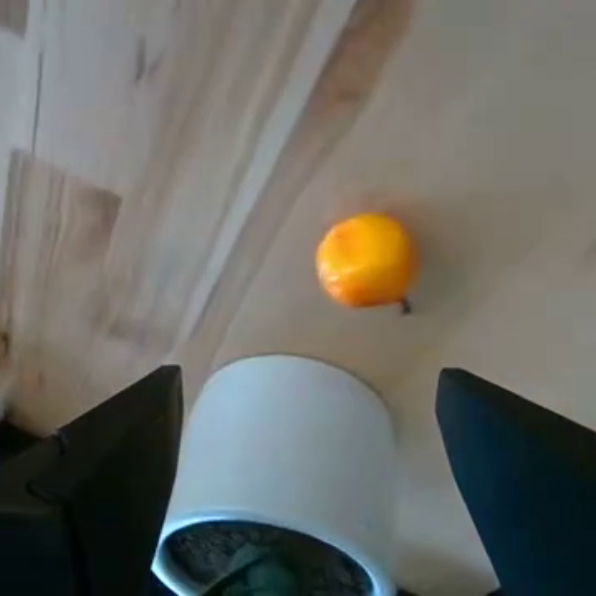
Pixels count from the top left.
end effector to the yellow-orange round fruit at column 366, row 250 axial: 0.065m
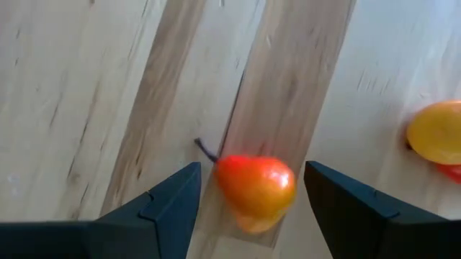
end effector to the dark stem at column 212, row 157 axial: 0.006m
